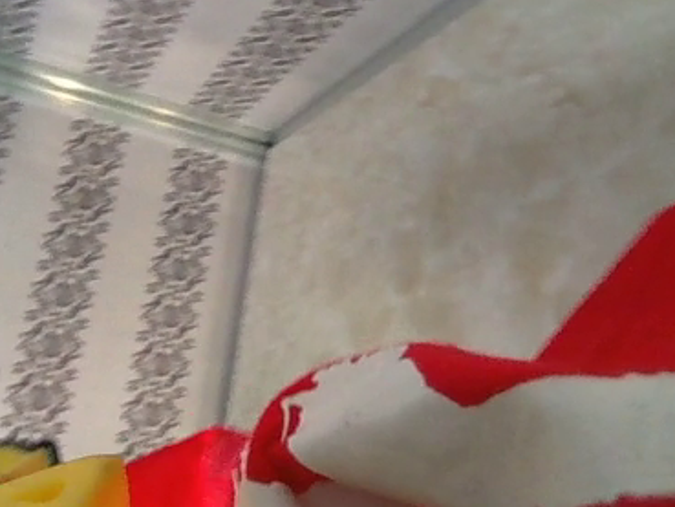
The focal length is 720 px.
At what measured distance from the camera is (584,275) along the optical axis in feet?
1.29

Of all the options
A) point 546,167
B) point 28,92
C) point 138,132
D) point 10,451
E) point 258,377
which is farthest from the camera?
point 138,132

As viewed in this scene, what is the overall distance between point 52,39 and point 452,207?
513 millimetres

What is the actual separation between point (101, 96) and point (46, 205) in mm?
152

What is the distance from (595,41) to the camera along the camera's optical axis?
420 millimetres

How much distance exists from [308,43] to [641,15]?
38.6 cm

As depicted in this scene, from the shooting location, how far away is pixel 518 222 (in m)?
0.45

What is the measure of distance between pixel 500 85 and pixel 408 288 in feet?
0.52

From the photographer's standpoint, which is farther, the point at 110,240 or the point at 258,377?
the point at 110,240

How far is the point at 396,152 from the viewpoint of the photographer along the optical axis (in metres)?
0.61

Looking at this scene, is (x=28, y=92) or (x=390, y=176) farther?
(x=28, y=92)

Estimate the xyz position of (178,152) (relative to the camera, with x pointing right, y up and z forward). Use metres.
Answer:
(-0.208, 0.131, 0.922)

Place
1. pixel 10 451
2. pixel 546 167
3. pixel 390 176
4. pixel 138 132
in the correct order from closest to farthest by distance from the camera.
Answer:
pixel 10 451 → pixel 546 167 → pixel 390 176 → pixel 138 132

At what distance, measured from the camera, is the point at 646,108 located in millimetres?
378

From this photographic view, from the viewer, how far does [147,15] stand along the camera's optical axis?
0.70 meters

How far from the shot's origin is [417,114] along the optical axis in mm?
585

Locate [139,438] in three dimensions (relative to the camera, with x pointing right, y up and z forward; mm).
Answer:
(-237, -220, 854)

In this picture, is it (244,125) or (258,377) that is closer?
(258,377)

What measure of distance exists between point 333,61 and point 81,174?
0.35 metres

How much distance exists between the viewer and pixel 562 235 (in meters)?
0.41

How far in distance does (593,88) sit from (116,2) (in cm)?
47.4

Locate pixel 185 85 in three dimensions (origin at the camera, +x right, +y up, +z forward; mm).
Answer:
(-182, 201, 842)

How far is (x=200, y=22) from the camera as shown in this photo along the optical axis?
0.70 m
